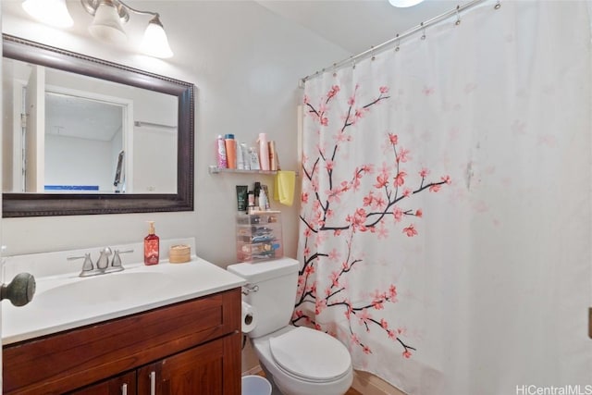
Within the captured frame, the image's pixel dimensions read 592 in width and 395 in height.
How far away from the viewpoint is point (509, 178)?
3.70 ft

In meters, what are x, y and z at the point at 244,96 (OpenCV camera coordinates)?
(-0.31, -0.61, 1.78)

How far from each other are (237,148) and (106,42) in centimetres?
75

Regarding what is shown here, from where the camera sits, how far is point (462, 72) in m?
1.24

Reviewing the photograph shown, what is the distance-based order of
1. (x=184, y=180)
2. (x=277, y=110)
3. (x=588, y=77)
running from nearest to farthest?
(x=588, y=77)
(x=184, y=180)
(x=277, y=110)

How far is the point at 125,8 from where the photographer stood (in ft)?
4.29

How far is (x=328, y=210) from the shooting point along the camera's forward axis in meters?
1.77

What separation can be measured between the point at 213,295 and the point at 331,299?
0.87 meters

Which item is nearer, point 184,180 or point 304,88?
point 184,180

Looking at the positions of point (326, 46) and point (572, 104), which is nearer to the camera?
point (572, 104)

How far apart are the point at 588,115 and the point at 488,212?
1.42ft

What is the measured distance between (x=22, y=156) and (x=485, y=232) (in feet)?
6.11

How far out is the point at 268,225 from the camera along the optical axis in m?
1.76

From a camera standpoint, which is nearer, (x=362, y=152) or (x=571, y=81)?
(x=571, y=81)

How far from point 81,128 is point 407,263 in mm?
1605

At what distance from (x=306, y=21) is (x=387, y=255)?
5.41 feet

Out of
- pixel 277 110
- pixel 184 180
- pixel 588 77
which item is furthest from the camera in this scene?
pixel 277 110

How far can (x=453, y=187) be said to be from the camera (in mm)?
1265

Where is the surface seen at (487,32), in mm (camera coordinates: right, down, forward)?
(766, -657, 1173)

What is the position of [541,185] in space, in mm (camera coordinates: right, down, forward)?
(886, -43, 1061)

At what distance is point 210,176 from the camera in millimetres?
1641

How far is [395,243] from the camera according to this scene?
146 cm

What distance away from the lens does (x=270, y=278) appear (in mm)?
1542
